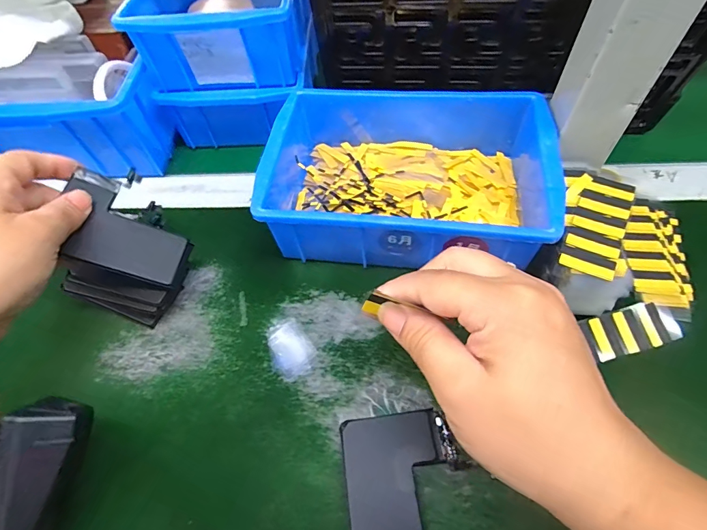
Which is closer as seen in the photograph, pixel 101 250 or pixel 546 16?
pixel 101 250

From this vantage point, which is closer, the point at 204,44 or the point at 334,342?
the point at 334,342

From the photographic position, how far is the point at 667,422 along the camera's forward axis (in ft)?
0.759

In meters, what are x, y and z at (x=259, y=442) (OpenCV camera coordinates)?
(-0.056, 0.107, 0.240)

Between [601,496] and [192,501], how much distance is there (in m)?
0.205

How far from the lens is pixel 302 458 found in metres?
0.233

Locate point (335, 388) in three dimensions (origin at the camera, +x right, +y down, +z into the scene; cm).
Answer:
(-1.2, 7.9, 25.5)

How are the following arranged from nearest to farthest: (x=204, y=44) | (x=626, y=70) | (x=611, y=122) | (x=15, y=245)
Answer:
(x=15, y=245) → (x=626, y=70) → (x=611, y=122) → (x=204, y=44)

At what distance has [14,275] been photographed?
190mm

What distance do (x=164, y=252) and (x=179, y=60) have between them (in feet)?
0.533

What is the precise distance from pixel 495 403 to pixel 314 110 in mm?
277

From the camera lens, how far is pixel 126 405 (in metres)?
0.255

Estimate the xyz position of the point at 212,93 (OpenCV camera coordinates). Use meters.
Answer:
(-0.121, -0.147, 0.341)

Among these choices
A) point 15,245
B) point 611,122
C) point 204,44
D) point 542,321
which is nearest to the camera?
point 542,321

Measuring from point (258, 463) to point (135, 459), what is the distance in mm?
76

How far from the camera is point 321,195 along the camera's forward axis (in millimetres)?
316

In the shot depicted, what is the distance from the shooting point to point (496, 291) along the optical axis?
0.150m

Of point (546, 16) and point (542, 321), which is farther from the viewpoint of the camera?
point (546, 16)

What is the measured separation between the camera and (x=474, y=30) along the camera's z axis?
0.298 metres

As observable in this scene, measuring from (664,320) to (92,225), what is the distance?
1.233ft

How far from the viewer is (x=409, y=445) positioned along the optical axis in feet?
0.736

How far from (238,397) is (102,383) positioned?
0.312ft

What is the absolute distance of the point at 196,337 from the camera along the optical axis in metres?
0.280
